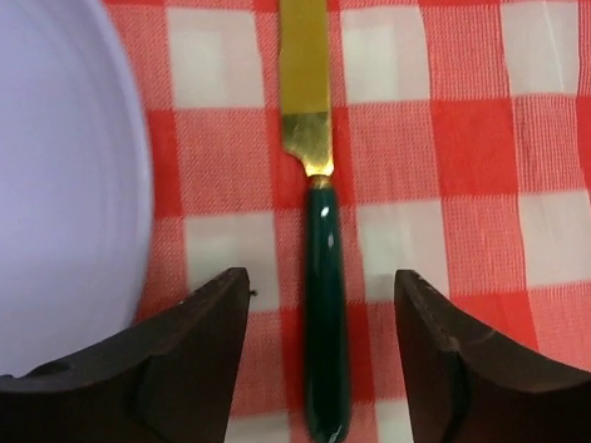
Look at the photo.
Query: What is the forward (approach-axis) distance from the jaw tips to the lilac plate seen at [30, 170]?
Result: Estimated 0.020 m.
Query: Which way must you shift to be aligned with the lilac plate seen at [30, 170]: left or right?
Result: Left, as far as I can tell.
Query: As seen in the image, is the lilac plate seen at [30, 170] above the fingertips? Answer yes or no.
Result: Yes.
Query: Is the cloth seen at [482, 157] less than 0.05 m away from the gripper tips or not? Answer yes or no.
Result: No.
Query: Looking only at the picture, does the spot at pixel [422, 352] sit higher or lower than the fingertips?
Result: The spot at pixel [422, 352] is lower in the picture.
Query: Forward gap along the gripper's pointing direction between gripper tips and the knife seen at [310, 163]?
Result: Approx. 0.032 m.
